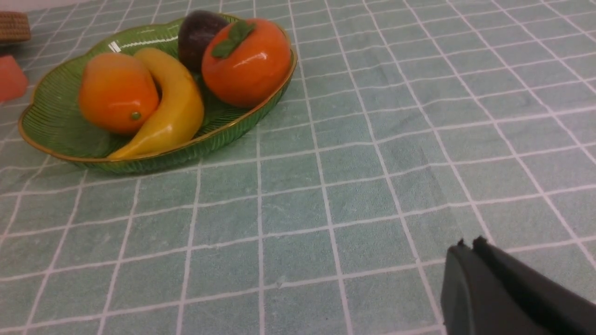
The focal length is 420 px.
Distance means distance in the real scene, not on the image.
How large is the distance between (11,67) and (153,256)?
34.4cm

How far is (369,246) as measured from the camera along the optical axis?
0.880 ft

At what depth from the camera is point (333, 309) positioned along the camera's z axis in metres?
0.240

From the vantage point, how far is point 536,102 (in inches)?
13.96

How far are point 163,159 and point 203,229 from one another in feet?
0.223

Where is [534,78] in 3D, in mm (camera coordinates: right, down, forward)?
(203, -86, 379)

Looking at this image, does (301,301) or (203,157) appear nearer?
(301,301)

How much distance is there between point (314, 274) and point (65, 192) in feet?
0.733

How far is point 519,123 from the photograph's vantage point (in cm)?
33.7

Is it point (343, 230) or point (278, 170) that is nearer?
point (343, 230)

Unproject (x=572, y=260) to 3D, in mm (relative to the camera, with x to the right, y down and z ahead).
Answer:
(154, 49, 246)

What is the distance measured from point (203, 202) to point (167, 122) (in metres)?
0.074

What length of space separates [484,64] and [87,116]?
1.182 ft

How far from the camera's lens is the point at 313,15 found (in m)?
0.546

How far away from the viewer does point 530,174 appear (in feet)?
0.973

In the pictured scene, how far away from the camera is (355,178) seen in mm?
314

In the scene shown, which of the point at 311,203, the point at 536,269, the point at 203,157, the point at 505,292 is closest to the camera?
the point at 505,292

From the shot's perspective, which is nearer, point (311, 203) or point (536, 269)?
point (536, 269)

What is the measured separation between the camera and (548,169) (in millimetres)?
298

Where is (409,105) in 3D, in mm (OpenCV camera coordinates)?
(90, -61, 374)

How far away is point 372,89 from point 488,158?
0.437ft

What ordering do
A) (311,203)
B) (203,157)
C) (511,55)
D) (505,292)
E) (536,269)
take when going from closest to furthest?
(505,292) < (536,269) < (311,203) < (203,157) < (511,55)

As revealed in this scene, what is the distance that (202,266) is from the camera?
0.896ft
